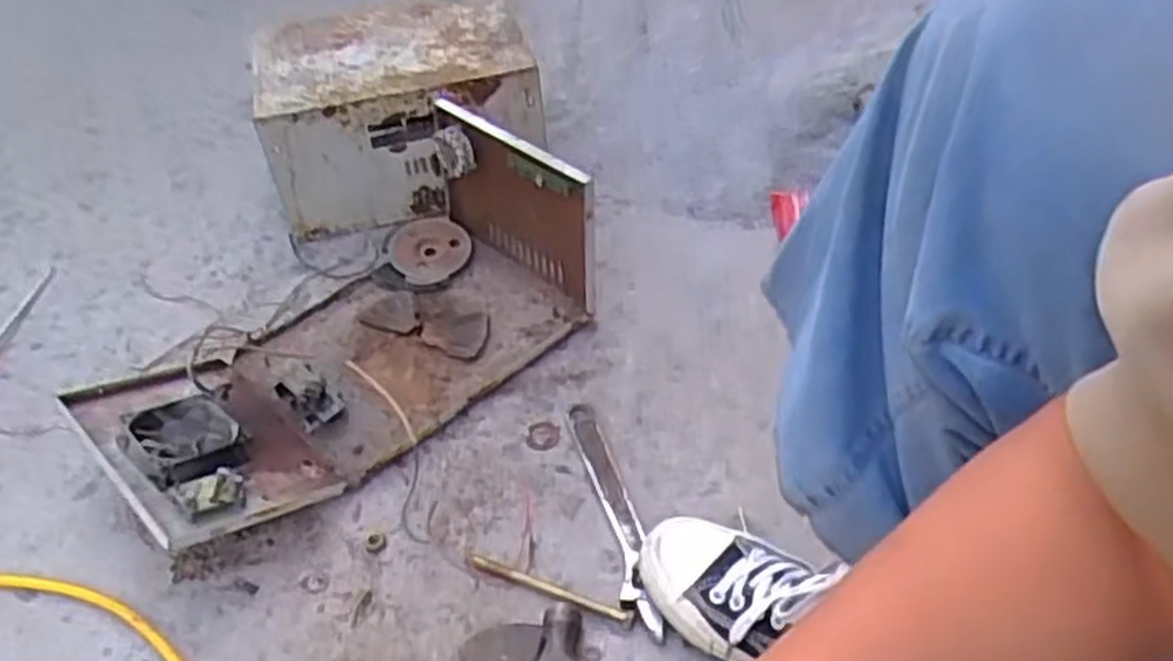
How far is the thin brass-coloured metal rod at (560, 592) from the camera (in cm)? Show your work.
Edge pixels: (467, 558), (631, 619)
Real size ~ 13.7 cm
Size in pixels = sqrt((631 - 467)**2 + (619 - 558)**2) = 175 px
Focal length ~ 930 px
Distance from the camera = focal length * real size / size in pixels = 930 * 13.7 / 175 = 72.8 cm
